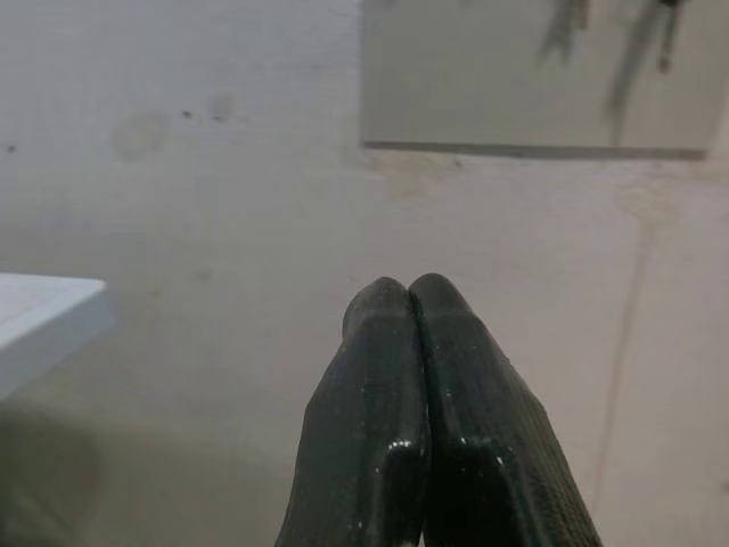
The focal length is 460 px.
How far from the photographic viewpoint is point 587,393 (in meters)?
0.469

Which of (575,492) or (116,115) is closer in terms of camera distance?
(575,492)

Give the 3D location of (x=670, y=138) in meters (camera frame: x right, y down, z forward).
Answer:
(0.242, -0.104, 0.365)

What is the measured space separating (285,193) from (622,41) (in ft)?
1.046

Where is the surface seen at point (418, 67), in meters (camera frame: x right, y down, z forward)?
(0.045, -0.172, 0.394)

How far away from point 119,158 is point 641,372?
1.953 ft

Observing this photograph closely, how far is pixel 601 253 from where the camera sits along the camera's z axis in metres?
0.414

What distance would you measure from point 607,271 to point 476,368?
1.344 feet

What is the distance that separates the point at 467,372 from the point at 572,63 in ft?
1.224

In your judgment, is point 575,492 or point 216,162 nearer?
point 575,492

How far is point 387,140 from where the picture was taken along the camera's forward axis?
0.426 metres

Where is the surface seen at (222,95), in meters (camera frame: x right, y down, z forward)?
(-0.142, -0.173, 0.456)

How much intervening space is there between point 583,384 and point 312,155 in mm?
356

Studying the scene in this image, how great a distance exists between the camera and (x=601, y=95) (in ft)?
1.190

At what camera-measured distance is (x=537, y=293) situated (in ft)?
1.453

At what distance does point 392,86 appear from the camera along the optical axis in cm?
40.6

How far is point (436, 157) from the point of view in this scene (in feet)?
1.376

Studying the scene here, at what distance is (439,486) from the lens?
0.060 meters

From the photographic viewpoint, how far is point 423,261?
0.462 m

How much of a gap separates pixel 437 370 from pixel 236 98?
450 mm
